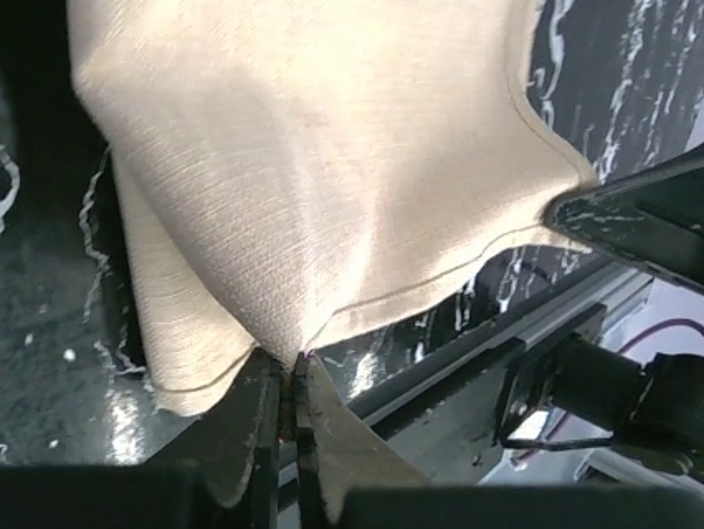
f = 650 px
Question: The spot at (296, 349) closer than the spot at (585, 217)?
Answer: Yes.

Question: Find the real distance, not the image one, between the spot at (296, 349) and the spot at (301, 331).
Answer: ~0.9 cm

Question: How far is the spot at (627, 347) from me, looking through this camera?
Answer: Roughly 80.4 cm.

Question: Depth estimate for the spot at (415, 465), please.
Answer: It's about 41.9 cm away.

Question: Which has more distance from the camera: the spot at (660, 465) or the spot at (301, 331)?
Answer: The farther one is the spot at (660, 465).

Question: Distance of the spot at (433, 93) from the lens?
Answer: About 28.0 cm from the camera.

